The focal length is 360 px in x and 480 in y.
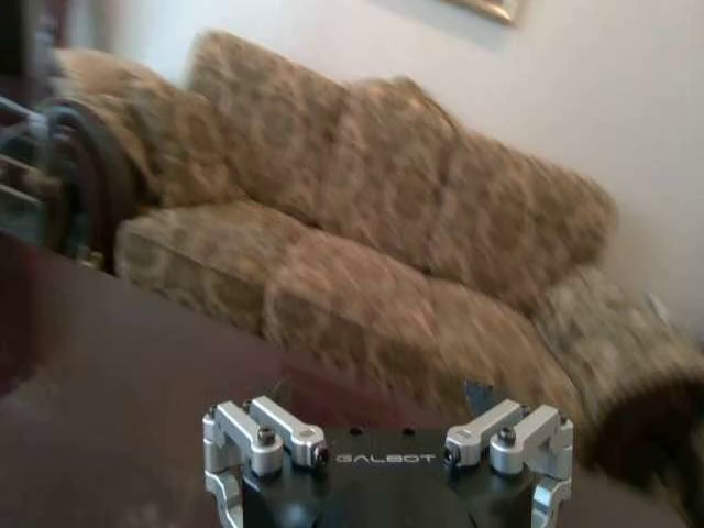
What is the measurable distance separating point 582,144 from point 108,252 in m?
2.176

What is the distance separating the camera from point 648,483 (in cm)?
116.5

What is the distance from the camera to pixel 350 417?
0.700m

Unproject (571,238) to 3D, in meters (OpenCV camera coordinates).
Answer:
(0.980, -0.104, 1.603)

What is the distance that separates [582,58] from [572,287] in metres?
0.883

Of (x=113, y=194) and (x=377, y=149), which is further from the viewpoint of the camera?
(x=377, y=149)

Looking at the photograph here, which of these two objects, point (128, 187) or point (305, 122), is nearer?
point (128, 187)

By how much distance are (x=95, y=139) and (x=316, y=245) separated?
818 millimetres

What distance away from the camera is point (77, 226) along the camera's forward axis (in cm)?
135.1

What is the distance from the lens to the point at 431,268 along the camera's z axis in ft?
5.505

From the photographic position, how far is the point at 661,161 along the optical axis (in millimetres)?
1792

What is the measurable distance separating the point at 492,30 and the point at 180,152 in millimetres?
1523

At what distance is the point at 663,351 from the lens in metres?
1.084

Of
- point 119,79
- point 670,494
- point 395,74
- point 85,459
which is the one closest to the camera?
point 85,459

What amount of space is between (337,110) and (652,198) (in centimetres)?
165.8

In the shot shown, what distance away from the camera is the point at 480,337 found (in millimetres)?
1264

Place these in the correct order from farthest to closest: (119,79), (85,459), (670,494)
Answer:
(119,79), (670,494), (85,459)

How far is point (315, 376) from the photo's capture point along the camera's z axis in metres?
0.777

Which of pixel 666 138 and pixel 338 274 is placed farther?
pixel 666 138

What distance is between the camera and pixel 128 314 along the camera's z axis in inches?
29.51

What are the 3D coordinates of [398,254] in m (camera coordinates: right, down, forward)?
(0.209, -0.051, 1.687)

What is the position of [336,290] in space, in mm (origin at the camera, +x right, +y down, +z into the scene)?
(-61, 55, 1210)

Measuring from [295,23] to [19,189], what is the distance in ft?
4.401
